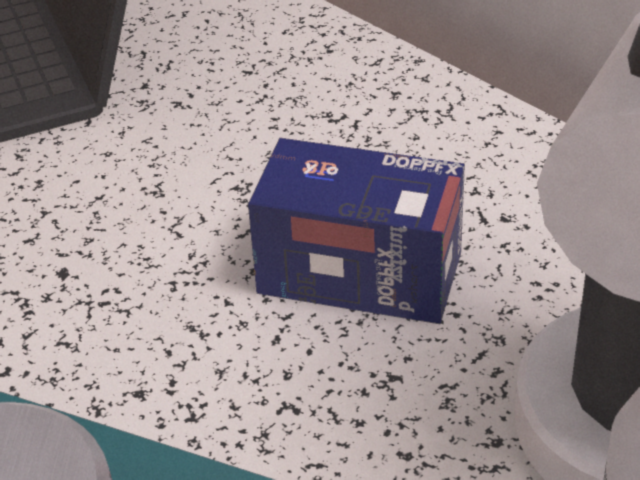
Q1. What's the distance from my viewpoint to the box? A rough figure will do.
A1. 79 cm.

Q2. What's the box's width? A rough figure will do.
A2. 14 cm.

